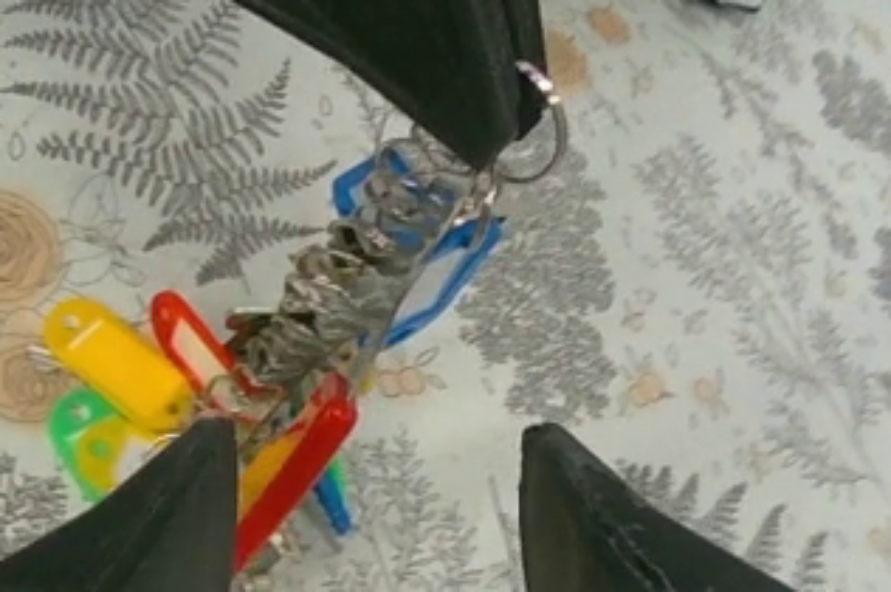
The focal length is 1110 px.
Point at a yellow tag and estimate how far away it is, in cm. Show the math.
Position in the image: (94, 342)
Edge pixels: (97, 390), (143, 337)
Size in pixels = sqrt((143 - 97)**2 + (390 - 337)**2) = 70 px
Actual size ~ 2.0 cm
Distance from the camera = focal length * actual size / size in pixels = 1110 * 2.0 / 70 = 31.7 cm
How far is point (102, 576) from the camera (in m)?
0.09
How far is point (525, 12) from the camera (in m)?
0.17
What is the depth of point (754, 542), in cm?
38.7
